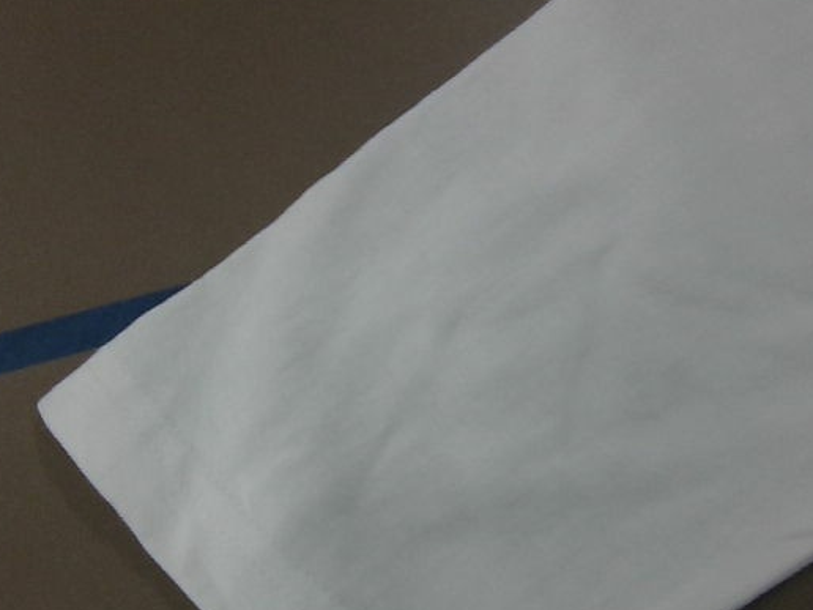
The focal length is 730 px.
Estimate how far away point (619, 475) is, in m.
0.17
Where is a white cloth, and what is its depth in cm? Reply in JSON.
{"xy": [528, 399], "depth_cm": 17.1}
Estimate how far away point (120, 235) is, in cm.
17.9
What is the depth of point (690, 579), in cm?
16.3
